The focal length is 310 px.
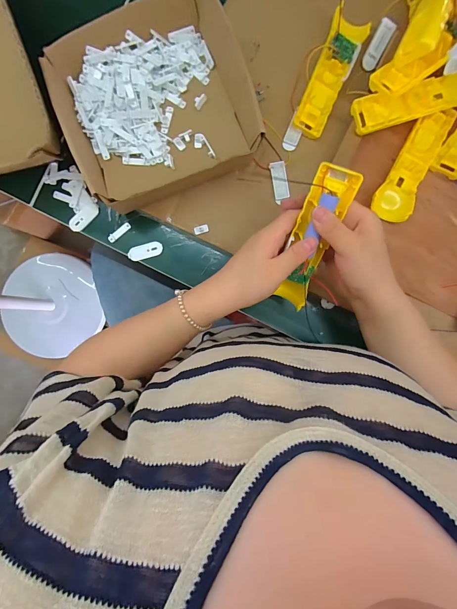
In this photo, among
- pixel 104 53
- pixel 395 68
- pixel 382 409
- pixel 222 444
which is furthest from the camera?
pixel 104 53

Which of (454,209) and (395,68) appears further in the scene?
(454,209)

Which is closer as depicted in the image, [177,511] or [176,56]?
[177,511]

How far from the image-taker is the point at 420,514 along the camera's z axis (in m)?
0.168

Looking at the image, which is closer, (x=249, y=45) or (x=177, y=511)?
(x=177, y=511)

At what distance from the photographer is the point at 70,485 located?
0.184 m

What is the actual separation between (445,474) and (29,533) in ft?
0.771

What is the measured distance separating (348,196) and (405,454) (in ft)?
0.749

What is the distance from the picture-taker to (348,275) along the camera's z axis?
30.7cm

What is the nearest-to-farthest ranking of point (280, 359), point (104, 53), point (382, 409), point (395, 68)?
1. point (382, 409)
2. point (280, 359)
3. point (395, 68)
4. point (104, 53)

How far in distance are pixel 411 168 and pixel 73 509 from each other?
49.4 centimetres

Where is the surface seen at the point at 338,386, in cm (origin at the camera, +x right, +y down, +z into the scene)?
(8.9, 6.7, 24.9)

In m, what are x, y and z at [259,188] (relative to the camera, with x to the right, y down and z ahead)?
(0.044, -0.164, 0.430)

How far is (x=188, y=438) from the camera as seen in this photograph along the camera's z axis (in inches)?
8.16

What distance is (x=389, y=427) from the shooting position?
21.3 cm

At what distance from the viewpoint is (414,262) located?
42.0 cm

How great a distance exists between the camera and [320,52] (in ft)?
1.327

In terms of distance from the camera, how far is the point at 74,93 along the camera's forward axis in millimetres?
409

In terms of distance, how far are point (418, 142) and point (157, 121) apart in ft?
1.167

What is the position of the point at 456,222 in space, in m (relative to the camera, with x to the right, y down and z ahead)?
(0.312, -0.112, 0.417)

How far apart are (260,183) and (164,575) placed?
42.0 cm

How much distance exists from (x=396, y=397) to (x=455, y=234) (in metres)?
0.305

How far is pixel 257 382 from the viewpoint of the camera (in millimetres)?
243
